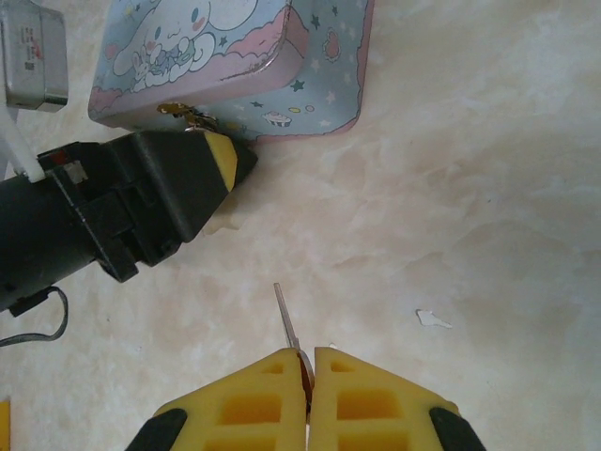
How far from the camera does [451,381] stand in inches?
6.21

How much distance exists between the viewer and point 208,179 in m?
0.199

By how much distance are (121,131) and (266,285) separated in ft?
0.845

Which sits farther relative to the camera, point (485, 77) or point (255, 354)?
point (255, 354)

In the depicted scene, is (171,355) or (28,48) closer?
(28,48)

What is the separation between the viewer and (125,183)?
0.171 meters

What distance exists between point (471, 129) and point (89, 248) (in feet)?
0.644

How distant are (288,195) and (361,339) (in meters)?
0.096

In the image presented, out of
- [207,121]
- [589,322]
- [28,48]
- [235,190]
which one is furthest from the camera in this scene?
[235,190]

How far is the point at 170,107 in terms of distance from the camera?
202 mm

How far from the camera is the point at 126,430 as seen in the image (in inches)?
11.09

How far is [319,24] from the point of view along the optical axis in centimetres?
17.1

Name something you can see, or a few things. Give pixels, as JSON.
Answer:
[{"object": "thin silvery metal key", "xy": [286, 320]}]

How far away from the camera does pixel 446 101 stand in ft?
0.597

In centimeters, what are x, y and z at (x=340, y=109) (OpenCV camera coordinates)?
(2.1, -6.5, 19.9)

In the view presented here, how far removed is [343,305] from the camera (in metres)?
0.194

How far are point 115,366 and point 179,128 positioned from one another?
8.20 inches

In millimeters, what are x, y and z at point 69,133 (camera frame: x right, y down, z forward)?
(-291, -120, 459)
